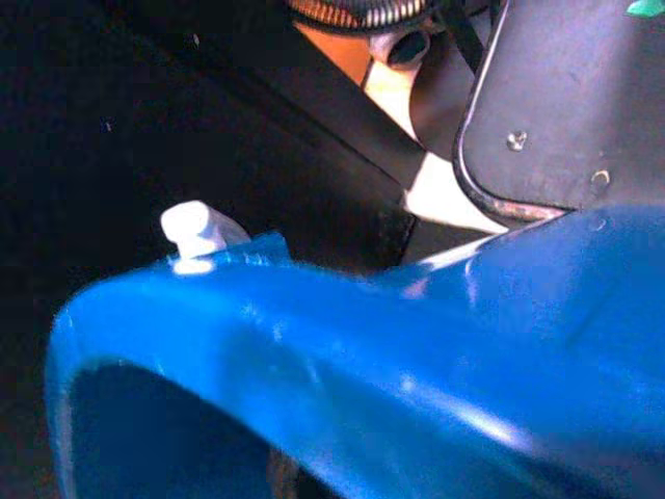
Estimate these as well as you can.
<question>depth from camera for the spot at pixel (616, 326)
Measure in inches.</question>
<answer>2.7</answer>
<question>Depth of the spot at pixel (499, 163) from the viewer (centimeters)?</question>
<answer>27.1</answer>
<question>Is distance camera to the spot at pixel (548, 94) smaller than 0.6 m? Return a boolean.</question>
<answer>true</answer>
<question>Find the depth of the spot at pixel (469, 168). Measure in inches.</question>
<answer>11.2</answer>
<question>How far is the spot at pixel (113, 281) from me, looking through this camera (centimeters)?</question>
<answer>6.5</answer>
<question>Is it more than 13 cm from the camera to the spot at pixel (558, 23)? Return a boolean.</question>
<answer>true</answer>
